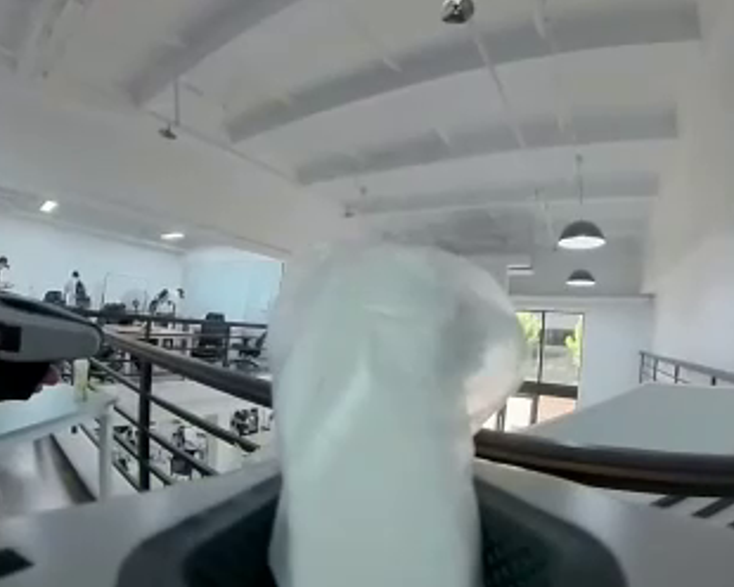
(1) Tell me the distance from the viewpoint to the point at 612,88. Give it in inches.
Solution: I'd estimate 113.5 inches.
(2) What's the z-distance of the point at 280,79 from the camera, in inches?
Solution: Close to 136.1 inches.
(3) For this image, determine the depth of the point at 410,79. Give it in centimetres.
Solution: 315.5 centimetres, roughly.
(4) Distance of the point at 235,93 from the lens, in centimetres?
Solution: About 373.8 centimetres from the camera.
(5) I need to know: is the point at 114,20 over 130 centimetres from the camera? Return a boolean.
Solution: True
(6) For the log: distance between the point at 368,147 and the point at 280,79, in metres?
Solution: approx 1.725 metres
